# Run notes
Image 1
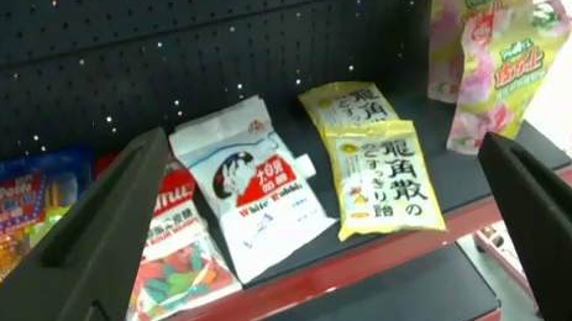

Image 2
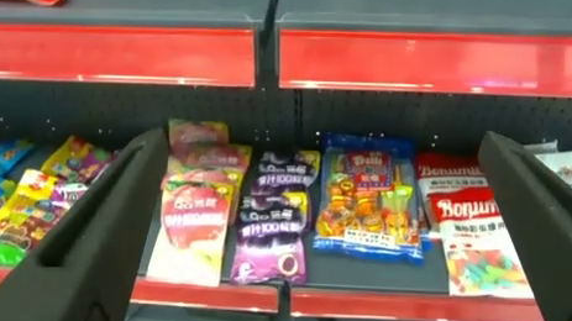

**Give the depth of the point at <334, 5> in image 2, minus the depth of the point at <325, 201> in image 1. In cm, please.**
-24.4 cm

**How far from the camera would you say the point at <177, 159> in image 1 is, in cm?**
Approx. 54.3 cm

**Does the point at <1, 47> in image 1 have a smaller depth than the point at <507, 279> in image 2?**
Yes

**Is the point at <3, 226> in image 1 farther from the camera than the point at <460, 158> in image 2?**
No

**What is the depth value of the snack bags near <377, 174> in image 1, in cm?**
Approx. 53.9 cm

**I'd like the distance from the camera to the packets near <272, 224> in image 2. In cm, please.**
Approx. 63.6 cm

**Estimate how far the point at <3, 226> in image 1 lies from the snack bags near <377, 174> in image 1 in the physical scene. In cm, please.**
Approx. 46.9 cm

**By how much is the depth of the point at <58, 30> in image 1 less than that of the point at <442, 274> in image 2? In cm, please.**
9.8 cm

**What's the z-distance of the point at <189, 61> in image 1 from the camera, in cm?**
Approx. 57.2 cm

